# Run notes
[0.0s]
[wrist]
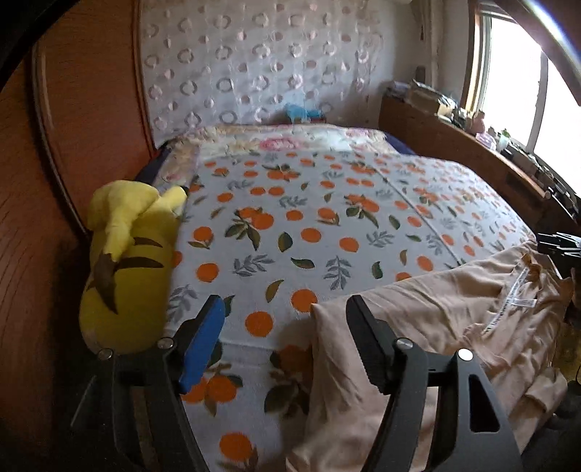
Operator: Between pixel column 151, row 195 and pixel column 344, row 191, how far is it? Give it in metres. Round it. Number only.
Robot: 0.33
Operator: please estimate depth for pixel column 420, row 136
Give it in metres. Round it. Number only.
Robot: 1.43
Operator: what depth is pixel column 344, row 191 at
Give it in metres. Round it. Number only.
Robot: 0.27
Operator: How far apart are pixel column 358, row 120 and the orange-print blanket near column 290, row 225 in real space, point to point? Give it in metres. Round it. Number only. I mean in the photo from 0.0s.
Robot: 2.13
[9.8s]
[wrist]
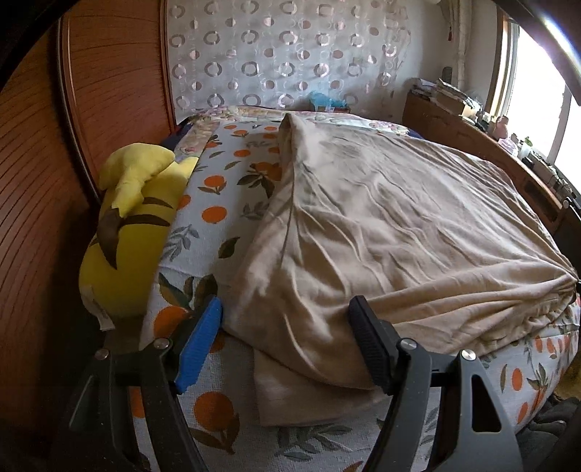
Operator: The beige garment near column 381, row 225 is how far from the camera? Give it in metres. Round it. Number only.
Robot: 0.15
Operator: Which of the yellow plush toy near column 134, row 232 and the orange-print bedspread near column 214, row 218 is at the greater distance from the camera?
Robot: yellow plush toy
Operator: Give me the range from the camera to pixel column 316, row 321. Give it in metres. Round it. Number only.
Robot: 0.10
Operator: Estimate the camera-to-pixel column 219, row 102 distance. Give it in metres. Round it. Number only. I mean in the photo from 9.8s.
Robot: 1.58
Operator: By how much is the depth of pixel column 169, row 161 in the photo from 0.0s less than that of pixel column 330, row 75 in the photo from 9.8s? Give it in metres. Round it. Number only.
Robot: 0.69
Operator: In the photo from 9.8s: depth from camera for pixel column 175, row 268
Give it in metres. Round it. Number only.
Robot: 0.13
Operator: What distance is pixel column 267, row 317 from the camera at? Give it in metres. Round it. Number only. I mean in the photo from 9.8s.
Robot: 0.11
